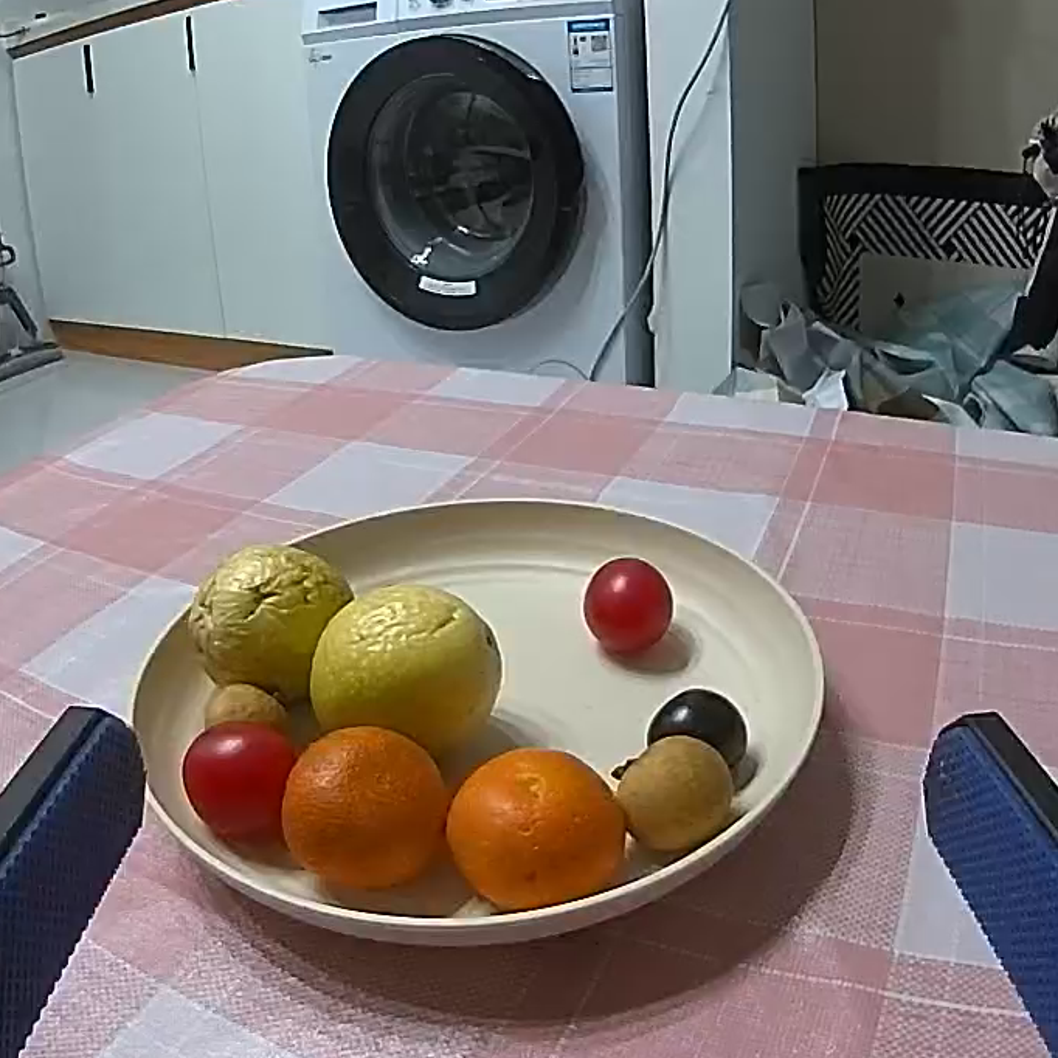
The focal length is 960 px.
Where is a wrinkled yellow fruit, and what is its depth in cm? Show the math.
Pixel: (261, 616)
Opposite edges: (232, 684), (295, 548)
Size in the image = sqrt((295 - 232)^2 + (684 - 548)^2) = 150 px
True size ≈ 4.4 cm
Depth = focal length * true size / size in the image = 960 * 4.4 / 150 = 28.2 cm
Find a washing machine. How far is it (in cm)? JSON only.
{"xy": [477, 76], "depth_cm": 135.1}
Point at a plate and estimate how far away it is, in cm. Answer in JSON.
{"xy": [520, 560], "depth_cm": 34.5}
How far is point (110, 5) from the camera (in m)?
1.851
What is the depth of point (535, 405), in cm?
52.1
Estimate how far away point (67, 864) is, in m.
0.086
